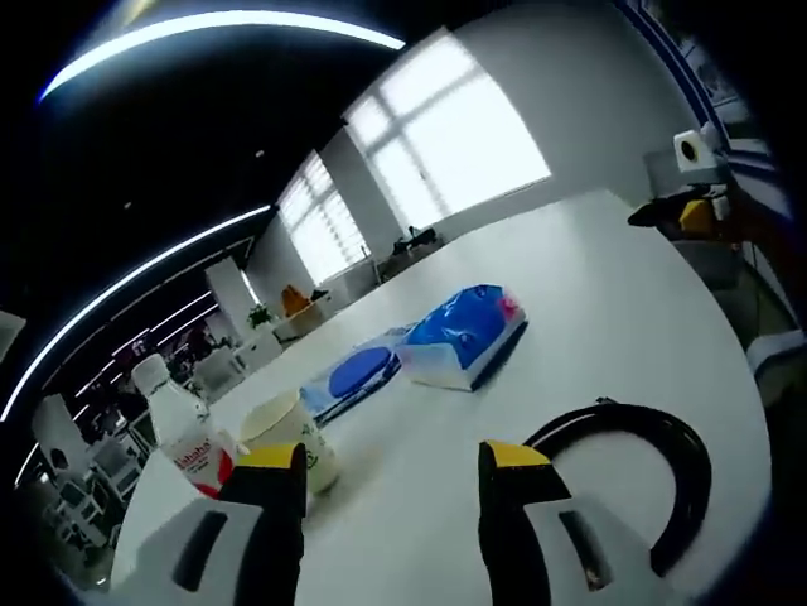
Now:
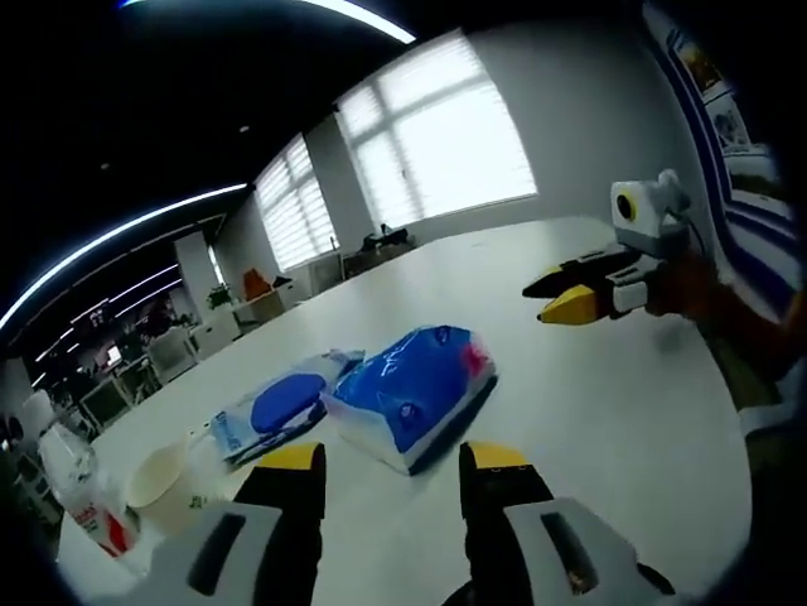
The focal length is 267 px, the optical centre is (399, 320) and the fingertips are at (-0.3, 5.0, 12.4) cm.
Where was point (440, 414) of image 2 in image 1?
[489, 342]
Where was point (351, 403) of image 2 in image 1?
[423, 342]
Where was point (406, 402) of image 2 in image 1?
[464, 332]
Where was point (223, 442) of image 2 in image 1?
[307, 409]
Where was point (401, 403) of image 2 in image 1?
[460, 333]
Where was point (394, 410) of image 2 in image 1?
[456, 338]
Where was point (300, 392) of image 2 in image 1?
[371, 360]
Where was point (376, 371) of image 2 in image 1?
[439, 316]
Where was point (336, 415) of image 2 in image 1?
[409, 362]
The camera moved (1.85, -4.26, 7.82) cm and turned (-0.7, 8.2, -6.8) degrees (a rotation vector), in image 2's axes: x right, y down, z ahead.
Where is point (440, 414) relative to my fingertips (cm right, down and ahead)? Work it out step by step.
Match in image 1: (489, 342)
Lens distortion: small
Corrected for the turn = (489, 342) rotated by (0.7, -8.2, 6.8) degrees = (445, 346)
Disparity in y = 346 - 414 = -68 px
Pixels from centre = 346 - 320 = 26 px
Depth = (focal length * move down - pixels from centre * move ahead) / disparity = (267 * (-4.26) - 26 * 7.82) / (-68) = (-1137.42 - 203.32) / (-68) = -1340.74 / (-68) = 19.7 cm
Right of the camera ~ 3.2 cm
Down from the camera ~ 7.3 cm
Offset = (right, down, depth) - fingertips = (3.2, 7.3, 19.7) - (-0.3, 5.0, 12.4) = (3.5, 2.3, 7.3) cm
Would the fingertips close on that exact spot? no
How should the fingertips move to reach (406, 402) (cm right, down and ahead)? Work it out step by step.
Match in image 1: (464, 332)
Lens distortion: small
Corrected for the turn = (464, 332) rotated by (0.7, -8.2, 6.8) degrees = (423, 334)
Disparity in y = 334 - 402 = -68 px
Pixels from centre = 334 - 320 = 14 px
Depth = (focal length * move down - pixels from centre * move ahead) / disparity = (267 * (-4.26) - 14 * 7.82) / (-68) = (-1137.42 - 109.48) / (-68) = -1246.9 / (-68) = 18.3 cm
Right of the camera = (x - centre x) * depth / focal length = (406 - 399) * 18.3 / 267 = 0.5 cm
Down from the camera = (y - centre y) * depth / focal length = (402 - 320) * 18.3 / 267 = 5.6 cm
Offset = (right, down, depth) - fingertips = (0.5, 5.6, 18.3) - (-0.3, 5.0, 12.4) = (0.8, 0.6, 5.9) cm
Would the fingertips close on that exact spot? no
